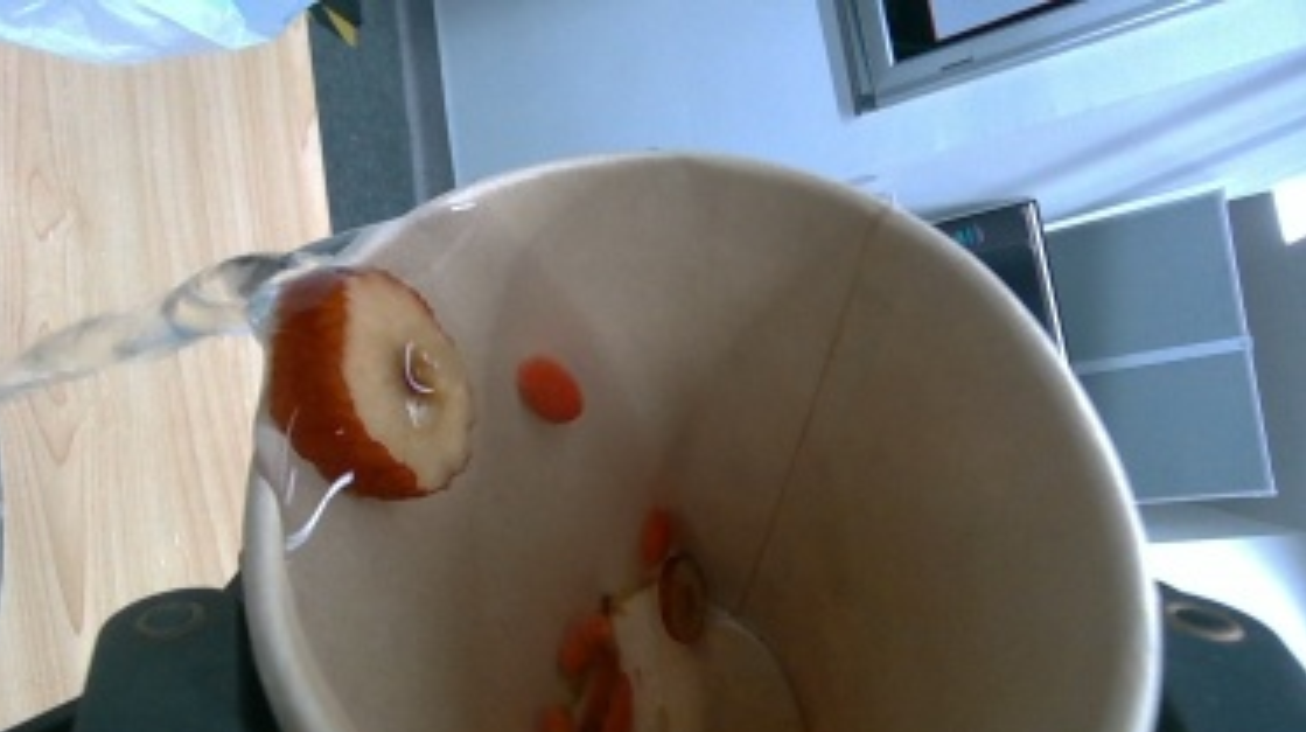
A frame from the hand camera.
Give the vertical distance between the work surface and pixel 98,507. Its height is 0.0 in.
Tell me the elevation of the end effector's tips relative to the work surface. The drop is 11.6 in.
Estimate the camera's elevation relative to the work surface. It's 13.2 in up.
